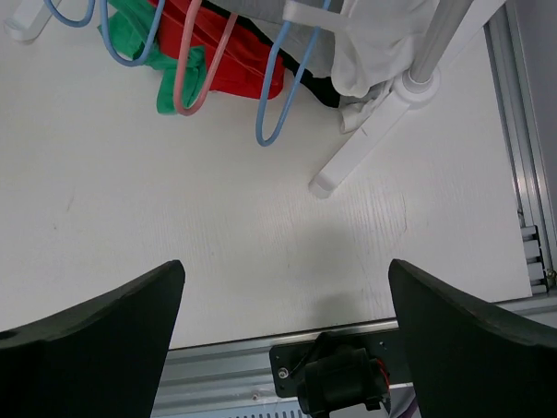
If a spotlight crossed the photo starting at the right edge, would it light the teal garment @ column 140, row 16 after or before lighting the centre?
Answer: after
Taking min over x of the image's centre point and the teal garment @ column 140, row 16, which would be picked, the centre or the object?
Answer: the object
